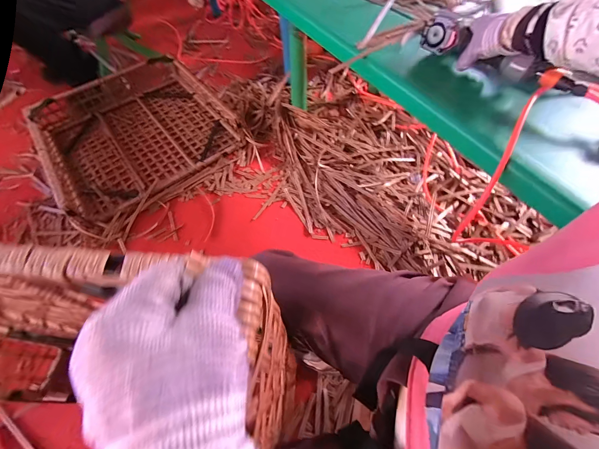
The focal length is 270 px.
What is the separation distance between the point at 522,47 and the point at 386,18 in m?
0.352

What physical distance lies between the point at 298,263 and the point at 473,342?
0.226 meters

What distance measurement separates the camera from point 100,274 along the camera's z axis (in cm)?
18.2

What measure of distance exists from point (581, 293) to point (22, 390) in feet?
3.313

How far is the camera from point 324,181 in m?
1.009

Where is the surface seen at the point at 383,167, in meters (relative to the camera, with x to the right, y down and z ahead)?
(0.314, -0.213, 1.021)

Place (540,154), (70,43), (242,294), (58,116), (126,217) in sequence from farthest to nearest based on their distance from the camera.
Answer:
(70,43) > (58,116) > (126,217) > (540,154) > (242,294)

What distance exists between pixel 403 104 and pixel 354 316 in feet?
1.381

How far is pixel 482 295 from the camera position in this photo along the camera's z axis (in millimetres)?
226

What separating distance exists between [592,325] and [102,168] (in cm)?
136.4

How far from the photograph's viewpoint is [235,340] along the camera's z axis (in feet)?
0.387

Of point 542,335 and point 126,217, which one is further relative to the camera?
point 126,217

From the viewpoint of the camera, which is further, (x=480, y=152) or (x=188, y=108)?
(x=188, y=108)

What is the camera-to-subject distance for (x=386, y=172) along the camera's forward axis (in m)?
1.005

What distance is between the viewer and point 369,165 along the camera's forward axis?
3.310 ft

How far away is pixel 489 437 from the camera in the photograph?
0.157 m

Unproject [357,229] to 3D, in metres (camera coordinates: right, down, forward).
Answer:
(0.195, 0.015, 0.910)

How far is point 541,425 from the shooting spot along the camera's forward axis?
142 mm

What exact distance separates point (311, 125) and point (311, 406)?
0.954 meters

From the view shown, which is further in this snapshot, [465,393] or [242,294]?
[465,393]

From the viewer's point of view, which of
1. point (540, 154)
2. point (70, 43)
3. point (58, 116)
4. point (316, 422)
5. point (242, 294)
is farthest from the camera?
point (70, 43)

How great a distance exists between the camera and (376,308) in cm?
35.6

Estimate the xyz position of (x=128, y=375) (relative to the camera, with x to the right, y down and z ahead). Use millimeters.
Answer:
(-60, 53, 95)
